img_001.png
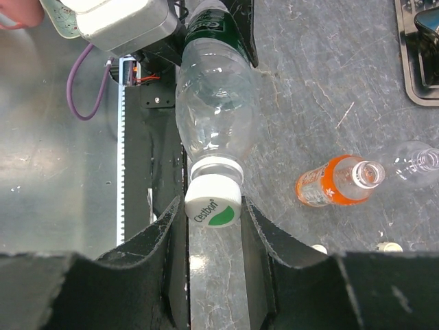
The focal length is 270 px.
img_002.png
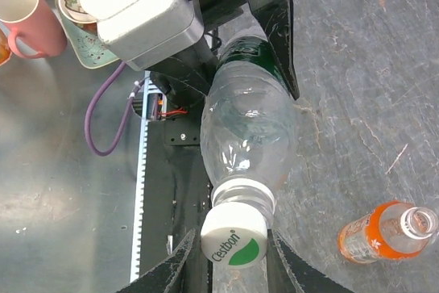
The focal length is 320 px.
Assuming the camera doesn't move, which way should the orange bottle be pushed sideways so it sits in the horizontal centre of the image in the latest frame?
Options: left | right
left
